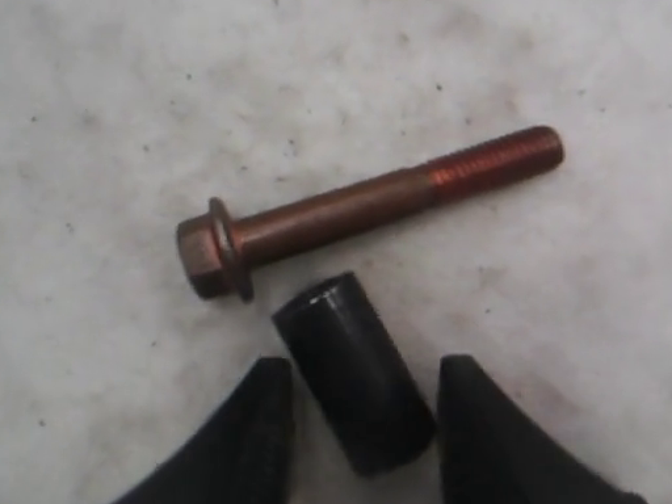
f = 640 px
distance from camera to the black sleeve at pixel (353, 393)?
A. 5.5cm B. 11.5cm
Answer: B.
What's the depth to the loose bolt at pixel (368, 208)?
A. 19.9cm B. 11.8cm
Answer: B.
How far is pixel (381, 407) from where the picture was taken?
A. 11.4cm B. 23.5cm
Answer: A.
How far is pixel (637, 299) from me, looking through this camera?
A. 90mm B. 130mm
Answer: B.
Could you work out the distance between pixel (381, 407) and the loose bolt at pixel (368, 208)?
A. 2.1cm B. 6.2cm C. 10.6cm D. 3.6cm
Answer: D.
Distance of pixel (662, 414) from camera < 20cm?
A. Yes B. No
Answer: A.
